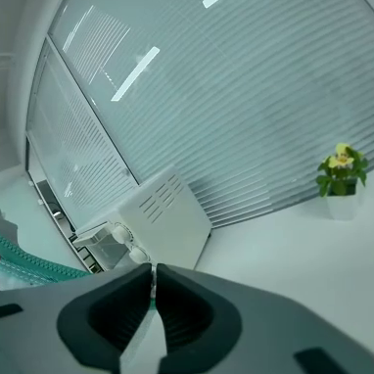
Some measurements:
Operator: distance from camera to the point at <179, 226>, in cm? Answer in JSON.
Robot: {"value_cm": 36.5}
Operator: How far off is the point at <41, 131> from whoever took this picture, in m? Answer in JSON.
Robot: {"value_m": 0.849}
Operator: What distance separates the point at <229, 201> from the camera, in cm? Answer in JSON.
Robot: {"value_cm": 50.9}
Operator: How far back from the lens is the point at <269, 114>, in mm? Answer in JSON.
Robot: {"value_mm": 385}
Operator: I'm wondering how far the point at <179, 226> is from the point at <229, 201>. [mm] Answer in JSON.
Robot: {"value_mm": 223}
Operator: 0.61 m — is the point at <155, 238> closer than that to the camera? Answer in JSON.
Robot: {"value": true}
